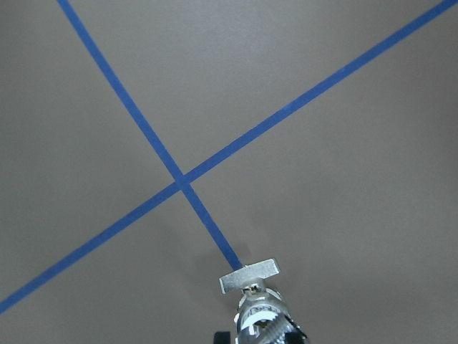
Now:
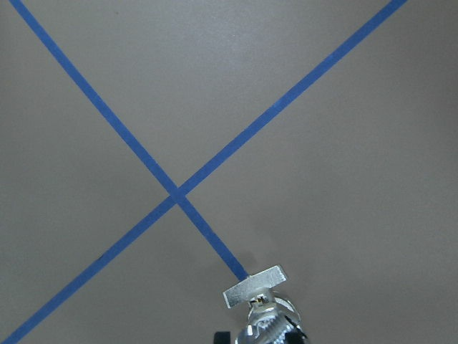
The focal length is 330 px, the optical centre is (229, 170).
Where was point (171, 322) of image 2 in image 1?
[163, 300]
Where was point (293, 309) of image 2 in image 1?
[282, 300]
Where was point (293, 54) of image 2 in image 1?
[308, 62]
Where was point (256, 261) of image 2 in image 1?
[250, 252]
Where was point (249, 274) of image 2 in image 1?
[244, 264]
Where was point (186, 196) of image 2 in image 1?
[190, 183]
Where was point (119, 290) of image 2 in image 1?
[116, 266]
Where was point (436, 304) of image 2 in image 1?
[408, 309]
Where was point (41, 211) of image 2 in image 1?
[46, 181]
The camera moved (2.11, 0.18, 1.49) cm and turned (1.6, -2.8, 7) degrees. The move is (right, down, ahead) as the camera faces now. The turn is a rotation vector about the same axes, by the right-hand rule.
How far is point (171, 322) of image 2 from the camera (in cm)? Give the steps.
In image 1: (163, 300)
Lens distortion: small
With the camera's turn undone = (163, 300) rotated by (-1.6, 2.8, -7) degrees = (196, 316)
Parallax in x = 196 - 171 = 25 px
Pixels from centre = 196 - 229 = -33 px
Depth = (focal length * move right - pixels from centre * move ahead) / parallax = (330 * 2.11 - (-33) * 1.49) / 25 = (696.3 - (-49.17)) / 25 = 745.47 / 25 = 29.8 cm
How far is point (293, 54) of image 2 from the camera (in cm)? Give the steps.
In image 1: (308, 62)
Lens distortion: small
With the camera's turn undone = (308, 62) rotated by (-1.6, 2.8, -7) degrees = (311, 61)
Parallax in x = 311 - 293 = 18 px
Pixels from centre = 311 - 229 = 82 px
Depth = (focal length * move right - pixels from centre * move ahead) / parallax = (330 * 2.11 - 82 * 1.49) / 18 = (696.3 - 122.18) / 18 = 574.12 / 18 = 31.9 cm
